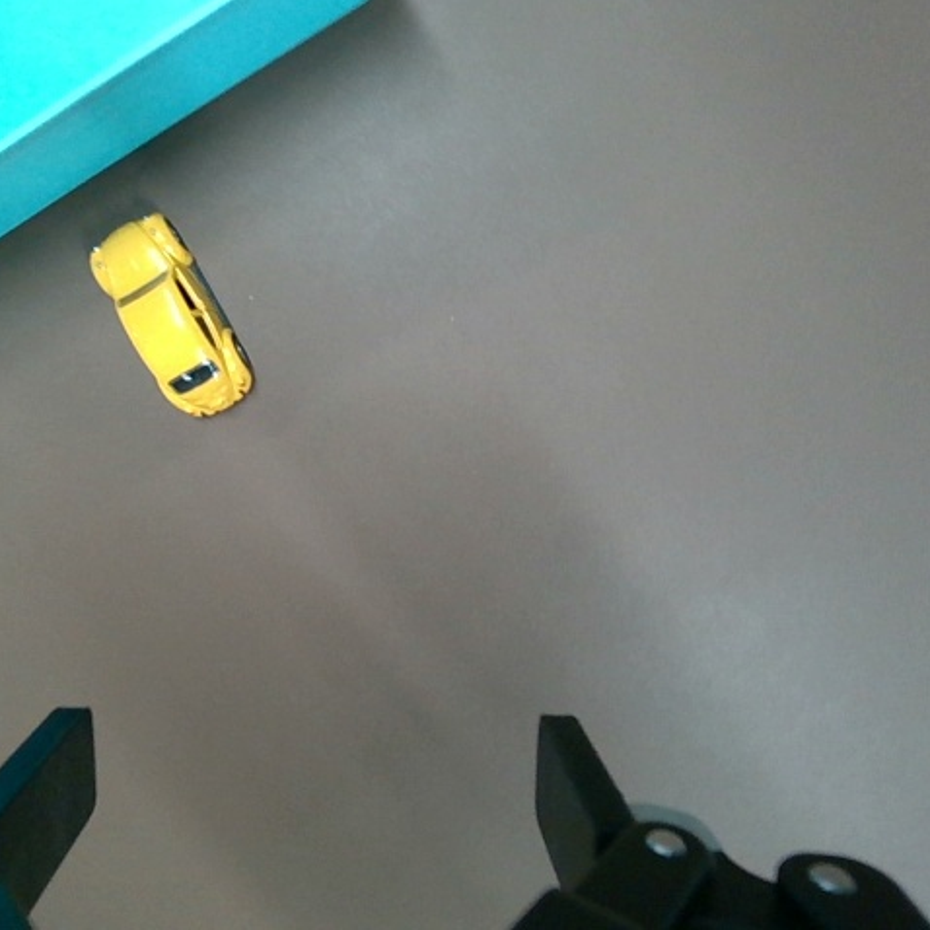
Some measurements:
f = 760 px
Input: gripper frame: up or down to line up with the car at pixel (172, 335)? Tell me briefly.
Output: Move the gripper up.
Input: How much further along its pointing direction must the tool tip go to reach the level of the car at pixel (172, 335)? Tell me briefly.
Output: 220mm.
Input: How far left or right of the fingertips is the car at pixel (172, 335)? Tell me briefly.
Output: About 85mm to the left.
